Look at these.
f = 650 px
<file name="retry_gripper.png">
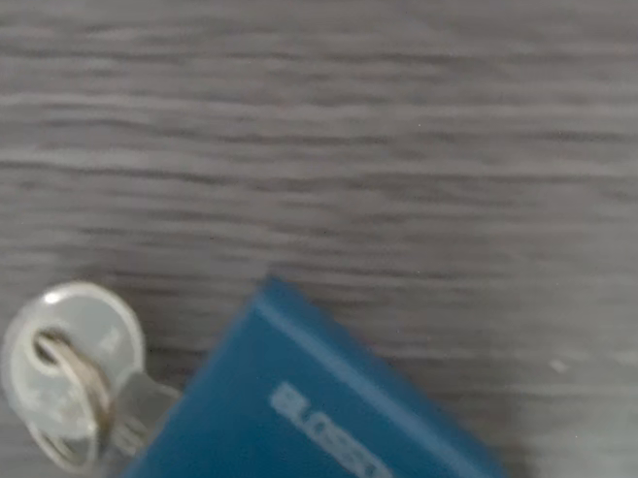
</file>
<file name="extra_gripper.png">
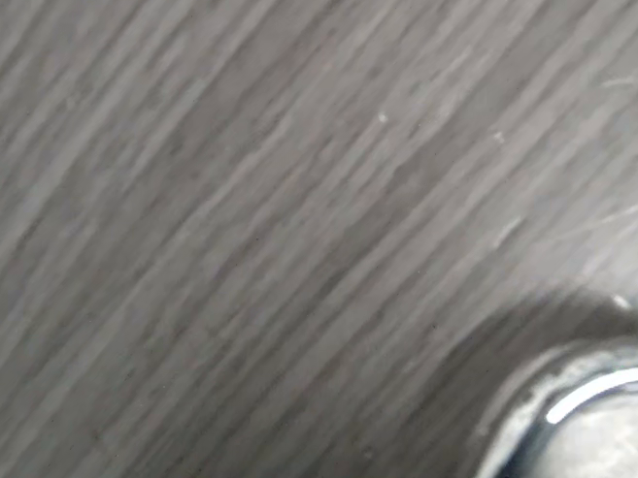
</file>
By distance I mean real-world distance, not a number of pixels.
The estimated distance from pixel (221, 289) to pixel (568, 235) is 47 millimeters.
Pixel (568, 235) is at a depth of 87 millimeters.
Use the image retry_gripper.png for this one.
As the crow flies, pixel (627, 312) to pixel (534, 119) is 28 millimeters.
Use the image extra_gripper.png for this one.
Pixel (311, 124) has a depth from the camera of 85 millimeters.
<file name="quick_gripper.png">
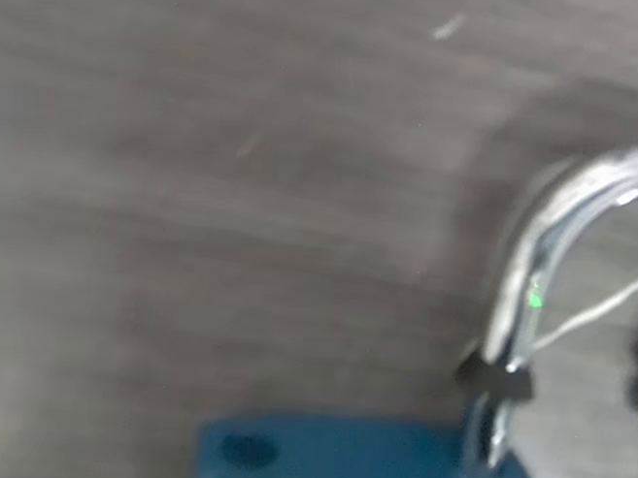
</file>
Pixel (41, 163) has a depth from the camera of 76 millimeters.
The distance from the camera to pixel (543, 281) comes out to 89 millimeters.
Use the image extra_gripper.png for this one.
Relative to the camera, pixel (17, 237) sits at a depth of 90 millimeters.
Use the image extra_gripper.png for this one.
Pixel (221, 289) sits 90 millimeters from the camera.
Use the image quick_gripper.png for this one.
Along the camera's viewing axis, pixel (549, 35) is 81 millimeters out.
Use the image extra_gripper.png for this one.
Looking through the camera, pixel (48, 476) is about 97 millimeters away.
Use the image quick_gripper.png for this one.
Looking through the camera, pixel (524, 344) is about 89 millimeters away.
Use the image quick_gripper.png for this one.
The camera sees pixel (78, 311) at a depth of 82 millimeters.
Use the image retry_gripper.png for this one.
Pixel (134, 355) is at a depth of 92 millimeters.
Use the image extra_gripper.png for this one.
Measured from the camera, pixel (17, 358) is 93 millimeters away.
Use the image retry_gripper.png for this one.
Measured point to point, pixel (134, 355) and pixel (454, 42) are 59 millimeters apart.
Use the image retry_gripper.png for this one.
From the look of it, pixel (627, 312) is 88 millimeters from the camera.
